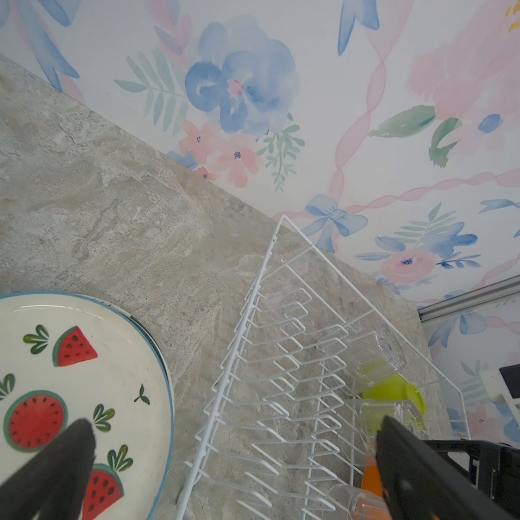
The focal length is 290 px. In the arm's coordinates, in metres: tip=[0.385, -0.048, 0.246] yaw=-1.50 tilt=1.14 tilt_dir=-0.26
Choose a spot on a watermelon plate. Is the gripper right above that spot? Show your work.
Watermelon plate: pixel (7, 405)
Going straight down, the gripper lands at: (77, 457)
Error right in the picture ≈ -0.063 m
Error up in the picture ≈ 0.030 m
Picture right, in the arm's axes = (cos(yaw), sin(yaw)) = (cos(-1.50), sin(-1.50)) = (0.071, -0.997)
Picture up, in the arm's axes = (-sin(yaw), cos(yaw)) = (0.997, 0.071)
Move = error right * picture right + error up * picture up = -0.063 * (0.071, -0.997) + 0.030 * (0.997, 0.071) = (0.025, 0.065) m
New position = tip + move = (0.385, -0.048) + (0.025, 0.065) = (0.410, 0.017) m
Length of the move = sqrt(0.025^2 + 0.065^2) = 0.070 m
Lined up (within 0.02 m)? 0.070 >= 0.02, so no
